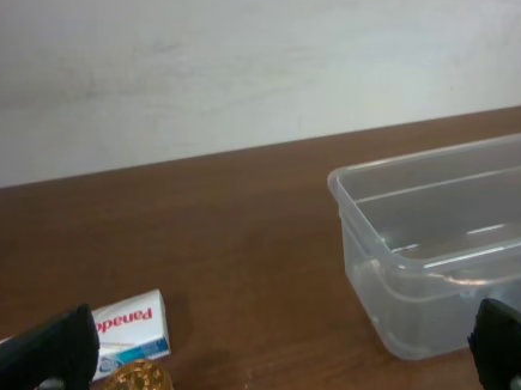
Does the small gold-lidded jar have to move left or right to be centred horizontally in the picture?
Options: left | right
=> right
On which side of the gripper does the white Panadol box near (126,327) appear in the picture, right or left?
Options: left | right
=> left
Which vertical image direction gets the gripper lined up with the small gold-lidded jar?
Options: up | down
=> down
